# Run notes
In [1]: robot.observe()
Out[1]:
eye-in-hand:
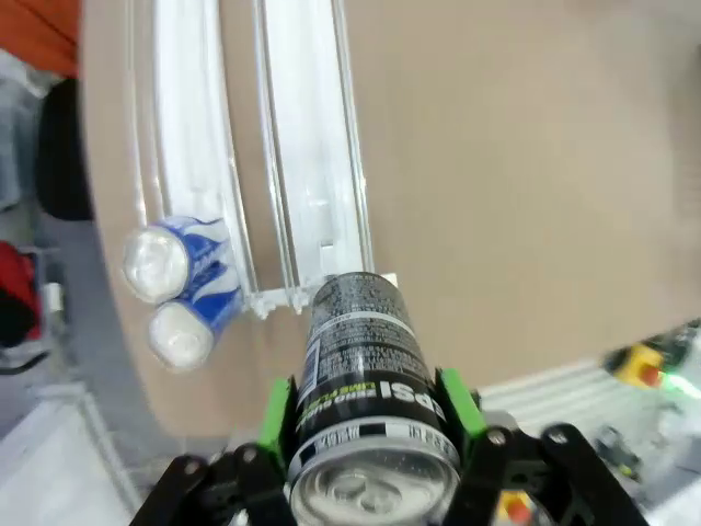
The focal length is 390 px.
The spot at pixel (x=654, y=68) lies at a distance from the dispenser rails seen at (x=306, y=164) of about 487mm.
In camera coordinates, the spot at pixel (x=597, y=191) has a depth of 408mm.
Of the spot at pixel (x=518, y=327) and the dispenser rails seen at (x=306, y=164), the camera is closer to the dispenser rails seen at (x=306, y=164).
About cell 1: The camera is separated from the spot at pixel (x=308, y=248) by 385mm.
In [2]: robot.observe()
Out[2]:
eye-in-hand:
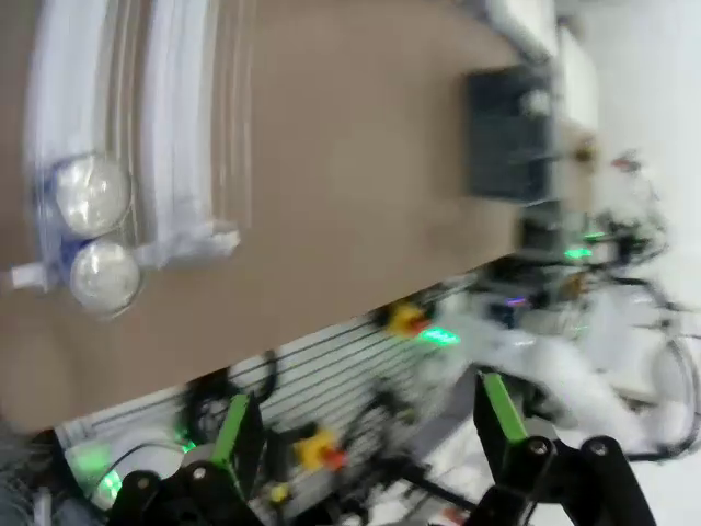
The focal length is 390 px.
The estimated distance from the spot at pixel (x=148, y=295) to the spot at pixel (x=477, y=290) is 2856mm.
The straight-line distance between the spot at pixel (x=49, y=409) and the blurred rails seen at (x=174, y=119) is 320mm.
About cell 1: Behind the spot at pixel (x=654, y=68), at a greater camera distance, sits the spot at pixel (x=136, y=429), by 1024mm.
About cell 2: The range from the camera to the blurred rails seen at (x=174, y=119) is 346mm.
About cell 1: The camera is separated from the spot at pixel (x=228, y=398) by 424mm.
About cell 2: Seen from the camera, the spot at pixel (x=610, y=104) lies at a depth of 3315mm.
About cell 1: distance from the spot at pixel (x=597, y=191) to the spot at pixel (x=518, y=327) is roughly 192mm
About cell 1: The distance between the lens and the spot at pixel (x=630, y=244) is 430mm.
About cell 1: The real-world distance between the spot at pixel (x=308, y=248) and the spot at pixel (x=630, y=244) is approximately 405mm.
